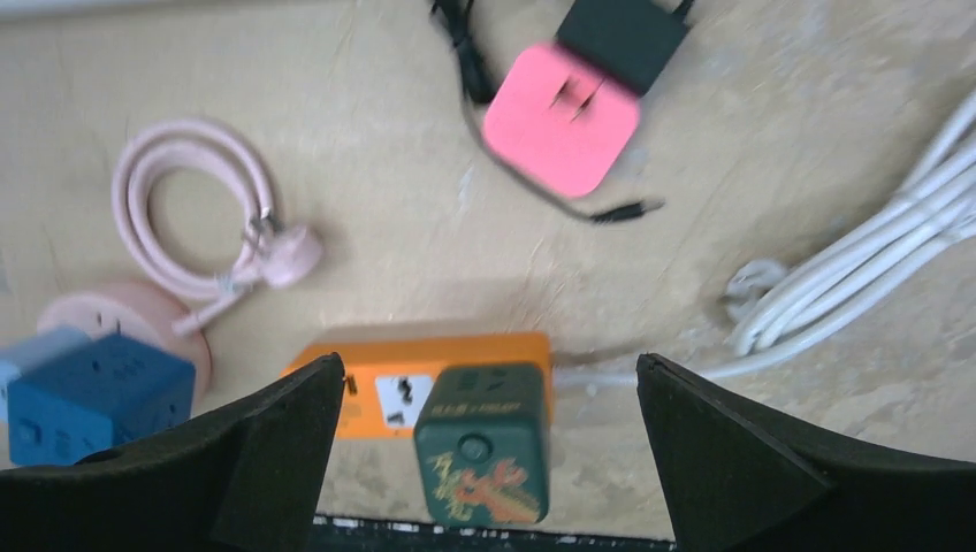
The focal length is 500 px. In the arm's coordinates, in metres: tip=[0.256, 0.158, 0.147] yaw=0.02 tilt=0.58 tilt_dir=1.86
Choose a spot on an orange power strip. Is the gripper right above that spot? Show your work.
Orange power strip: pixel (395, 368)
Going straight down, the gripper lands at: (536, 268)
Offset right in the picture ≈ -0.074 m
Offset up in the picture ≈ -0.053 m
Picture right, in the arm's axes = (cos(yaw), sin(yaw)) = (cos(0.02), sin(0.02)) = (1.000, 0.020)
Picture up, in the arm's axes = (-sin(yaw), cos(yaw)) = (-0.020, 1.000)
Move = offset right × picture right + offset up × picture up = -0.074 × (1.000, 0.020) + (-0.053) × (-0.020, 1.000) = (-0.073, -0.054) m
Goal = tip + move = (0.256, 0.158) + (-0.073, -0.054) = (0.183, 0.104) m
Distance to move = √((-0.073)² + (-0.054)²) = 0.091 m
Lined up (within 0.02 m)? 0.091 ≥ 0.02, so no
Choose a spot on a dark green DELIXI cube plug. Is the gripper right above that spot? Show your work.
Dark green DELIXI cube plug: pixel (482, 424)
Going straight down, the gripper lands at: (536, 268)
Offset right in the picture ≈ -0.013 m
Offset up in the picture ≈ -0.048 m
Picture right, in the arm's axes = (cos(yaw), sin(yaw)) = (cos(0.02), sin(0.02)) = (1.000, 0.020)
Picture up, in the arm's axes = (-sin(yaw), cos(yaw)) = (-0.020, 1.000)
Move = offset right × picture right + offset up × picture up = -0.013 × (1.000, 0.020) + (-0.048) × (-0.020, 1.000) = (-0.012, -0.048) m
Goal = tip + move = (0.256, 0.158) + (-0.012, -0.048) = (0.244, 0.110) m
Distance to move = √((-0.012)² + (-0.048)²) = 0.049 m
Lined up (within 0.02 m)? 0.049 ≥ 0.02, so no
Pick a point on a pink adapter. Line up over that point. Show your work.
Pink adapter: pixel (564, 115)
Going straight down, the gripper lands at: (536, 268)
Offset right in the picture ≈ 0.015 m
Offset up in the picture ≈ 0.081 m
Picture right, in the arm's axes = (cos(yaw), sin(yaw)) = (cos(0.02), sin(0.02)) = (1.000, 0.020)
Picture up, in the arm's axes = (-sin(yaw), cos(yaw)) = (-0.020, 1.000)
Move = offset right × picture right + offset up × picture up = 0.015 × (1.000, 0.020) + 0.081 × (-0.020, 1.000) = (0.013, 0.081) m
Goal = tip + move = (0.256, 0.158) + (0.013, 0.081) = (0.269, 0.239) m
Distance to move = √(0.013² + 0.081²) = 0.082 m
Lined up to begin with (within 0.02 m)? 0.082 ≥ 0.02, so no
